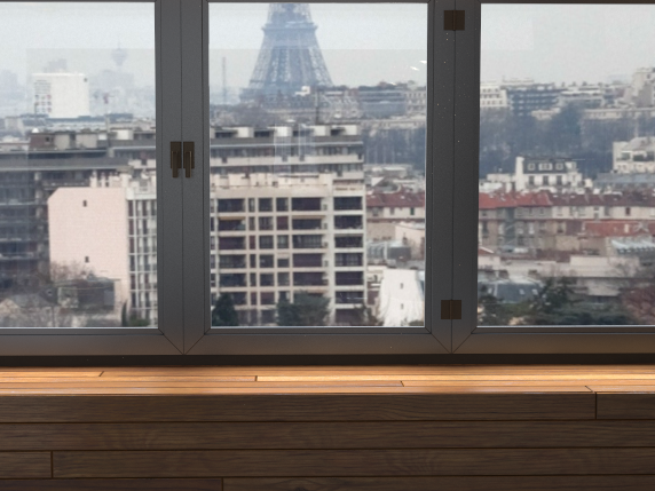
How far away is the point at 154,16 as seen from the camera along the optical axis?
11.6 feet

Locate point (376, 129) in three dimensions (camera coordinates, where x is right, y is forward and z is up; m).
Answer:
(0.17, 3.61, 0.41)

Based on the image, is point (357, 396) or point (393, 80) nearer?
point (357, 396)

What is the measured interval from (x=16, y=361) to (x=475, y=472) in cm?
165

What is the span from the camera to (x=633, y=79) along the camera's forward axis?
143 inches

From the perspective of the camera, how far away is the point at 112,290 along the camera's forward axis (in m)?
3.61

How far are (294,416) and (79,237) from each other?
1.04 metres

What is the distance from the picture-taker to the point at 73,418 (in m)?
3.17

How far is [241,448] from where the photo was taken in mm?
3200

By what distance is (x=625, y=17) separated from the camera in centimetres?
362

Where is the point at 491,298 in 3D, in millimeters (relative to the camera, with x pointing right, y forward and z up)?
(592, 3680, -190)

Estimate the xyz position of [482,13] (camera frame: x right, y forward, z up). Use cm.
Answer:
(55, 360, 82)

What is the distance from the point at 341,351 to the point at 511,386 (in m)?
0.64

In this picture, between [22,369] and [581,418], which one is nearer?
[581,418]

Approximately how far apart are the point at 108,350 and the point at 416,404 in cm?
114

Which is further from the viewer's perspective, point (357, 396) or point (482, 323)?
point (482, 323)

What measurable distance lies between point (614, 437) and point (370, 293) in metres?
0.96

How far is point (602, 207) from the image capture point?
12.1ft

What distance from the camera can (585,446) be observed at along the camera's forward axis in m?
3.26

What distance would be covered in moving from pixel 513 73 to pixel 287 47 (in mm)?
807

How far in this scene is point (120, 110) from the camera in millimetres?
3567
